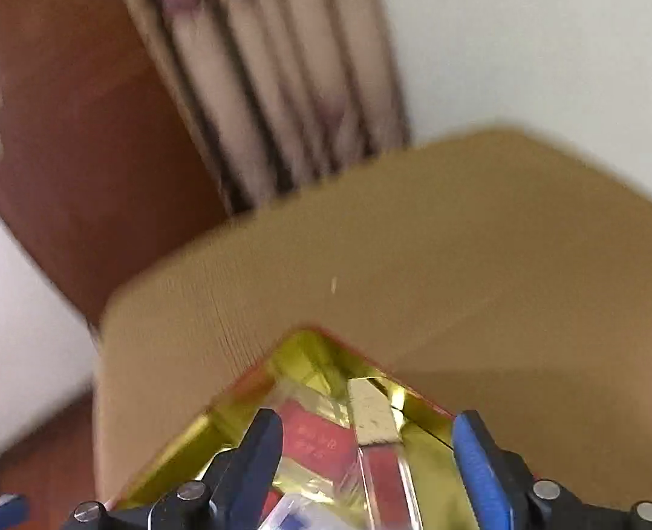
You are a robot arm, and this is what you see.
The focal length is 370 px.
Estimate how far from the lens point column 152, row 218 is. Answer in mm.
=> Point column 152, row 218 sits about 824 mm away.
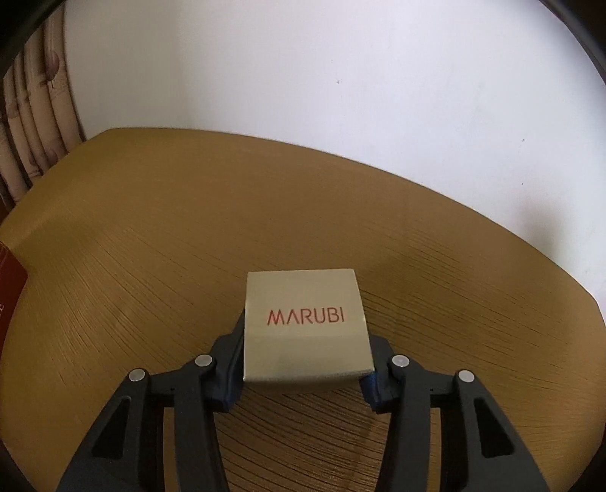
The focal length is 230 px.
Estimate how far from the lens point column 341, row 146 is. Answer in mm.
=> Point column 341, row 146 sits about 270 mm away.
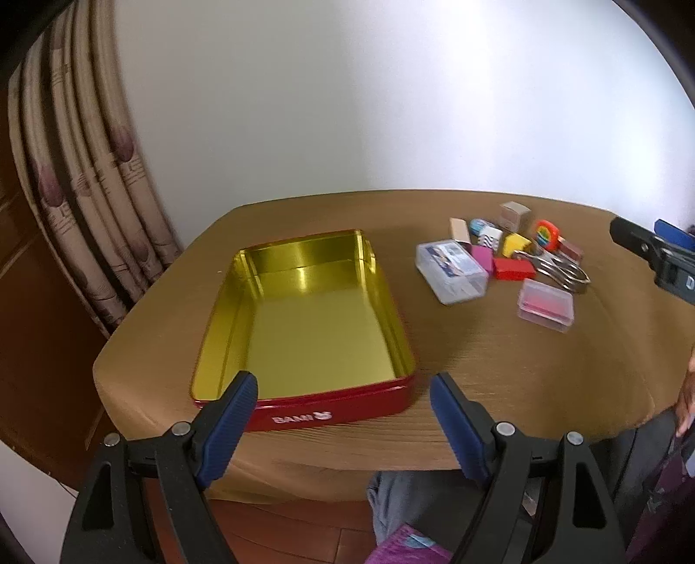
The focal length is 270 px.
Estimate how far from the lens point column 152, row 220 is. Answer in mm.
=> Point column 152, row 220 sits about 688 mm away.
